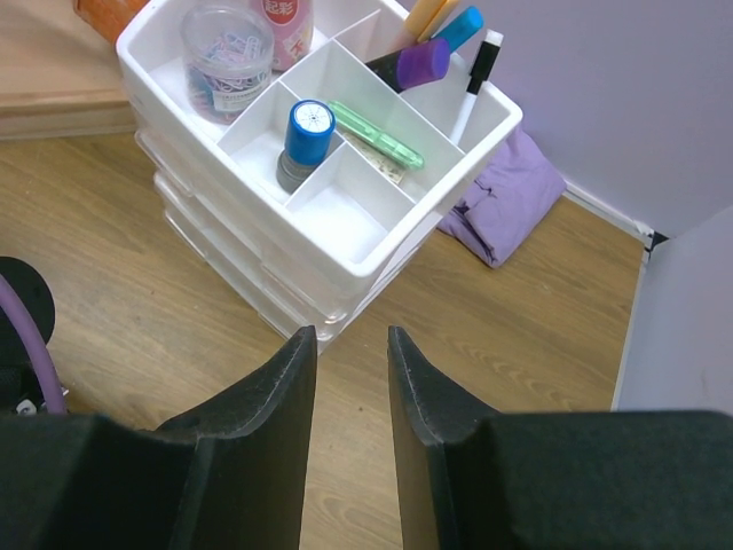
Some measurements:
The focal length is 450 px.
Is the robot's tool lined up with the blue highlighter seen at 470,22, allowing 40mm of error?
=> no
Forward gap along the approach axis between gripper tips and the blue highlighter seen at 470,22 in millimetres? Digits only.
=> 225
